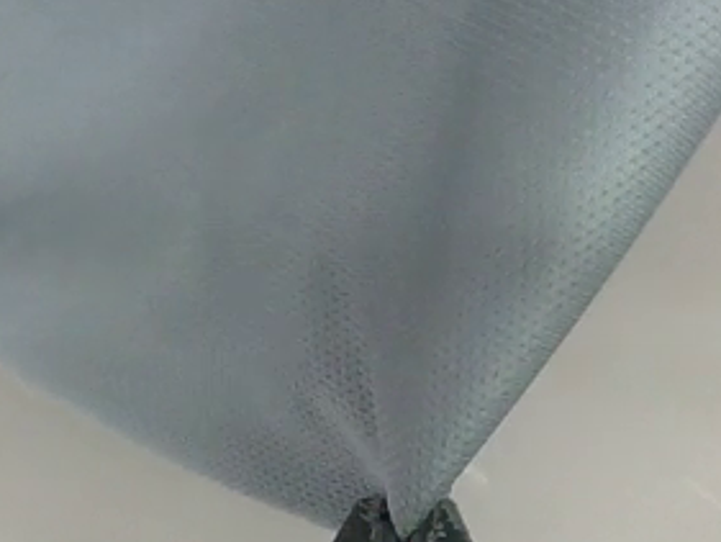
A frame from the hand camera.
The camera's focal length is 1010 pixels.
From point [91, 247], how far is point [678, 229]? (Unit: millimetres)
119 millimeters
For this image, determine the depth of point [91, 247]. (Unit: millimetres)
212 millimeters
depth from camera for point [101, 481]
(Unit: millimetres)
229 millimeters
